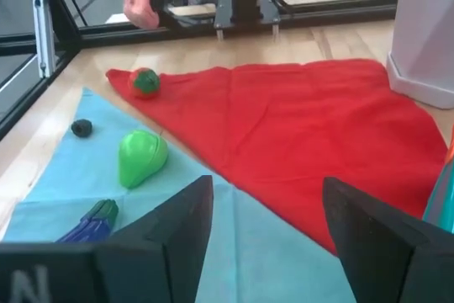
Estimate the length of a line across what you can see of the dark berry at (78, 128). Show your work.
Actual size ≈ 2.6 cm
Opposite edges: (71, 128), (92, 128)
Apparent size = 92 − 71 = 21 px
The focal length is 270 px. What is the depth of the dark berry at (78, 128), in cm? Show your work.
Distance from the camera = focal length × actual size / apparent size = 270 × 2.6 / 21 = 33.4 cm
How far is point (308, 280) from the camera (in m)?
0.207
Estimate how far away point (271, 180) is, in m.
0.278
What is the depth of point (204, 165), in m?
0.304
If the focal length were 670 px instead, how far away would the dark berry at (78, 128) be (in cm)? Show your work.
Distance from the camera = focal length × actual size / apparent size = 670 × 2.6 / 21 = 83.0 cm
